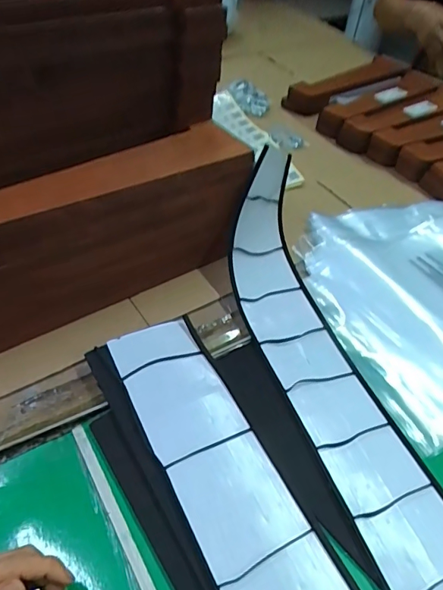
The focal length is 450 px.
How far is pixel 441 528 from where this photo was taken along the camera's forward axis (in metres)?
0.385

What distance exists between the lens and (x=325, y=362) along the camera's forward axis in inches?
19.69

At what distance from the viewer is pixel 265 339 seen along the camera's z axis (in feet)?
1.674

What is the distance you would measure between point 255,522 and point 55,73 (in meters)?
0.421

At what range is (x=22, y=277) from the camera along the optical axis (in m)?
0.427

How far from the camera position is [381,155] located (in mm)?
799

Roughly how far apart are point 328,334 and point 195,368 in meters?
0.169

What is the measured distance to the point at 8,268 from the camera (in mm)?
410

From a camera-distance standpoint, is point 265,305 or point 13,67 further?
point 265,305

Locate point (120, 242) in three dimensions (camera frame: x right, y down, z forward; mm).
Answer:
(-104, -55, 468)

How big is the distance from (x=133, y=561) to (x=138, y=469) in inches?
2.84

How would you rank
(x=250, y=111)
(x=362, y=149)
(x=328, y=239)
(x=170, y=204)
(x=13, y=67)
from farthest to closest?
(x=250, y=111) → (x=362, y=149) → (x=328, y=239) → (x=170, y=204) → (x=13, y=67)

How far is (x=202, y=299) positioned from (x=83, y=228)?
0.577 ft

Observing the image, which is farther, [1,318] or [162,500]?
[1,318]

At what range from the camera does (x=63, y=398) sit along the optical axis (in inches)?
17.61

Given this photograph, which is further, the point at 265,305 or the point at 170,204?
the point at 265,305

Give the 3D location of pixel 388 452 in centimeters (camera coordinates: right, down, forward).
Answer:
(16.0, 15.0, 43.1)

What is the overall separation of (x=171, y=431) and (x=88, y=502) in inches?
3.54

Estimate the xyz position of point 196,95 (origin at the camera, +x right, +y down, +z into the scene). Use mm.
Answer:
(-28, -224, 507)

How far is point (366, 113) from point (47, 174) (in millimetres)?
645

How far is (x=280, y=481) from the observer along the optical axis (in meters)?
0.402

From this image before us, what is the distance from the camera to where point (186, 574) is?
0.362m

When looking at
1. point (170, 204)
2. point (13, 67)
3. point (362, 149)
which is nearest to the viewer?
point (13, 67)
